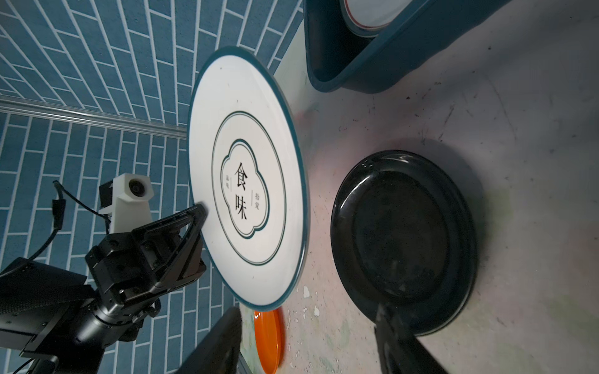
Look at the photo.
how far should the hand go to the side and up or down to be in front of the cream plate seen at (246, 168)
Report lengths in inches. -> Left: 1.6 inches; up: 1.3 inches
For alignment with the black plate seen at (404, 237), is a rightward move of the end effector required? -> Yes
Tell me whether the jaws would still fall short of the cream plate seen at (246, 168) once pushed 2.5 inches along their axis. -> Yes
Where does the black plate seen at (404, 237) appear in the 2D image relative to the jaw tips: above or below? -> Above
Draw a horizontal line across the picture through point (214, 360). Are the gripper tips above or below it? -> Above
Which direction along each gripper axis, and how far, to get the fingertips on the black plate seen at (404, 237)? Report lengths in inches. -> Right: 3.6 inches; down: 1.1 inches; forward: 3.5 inches
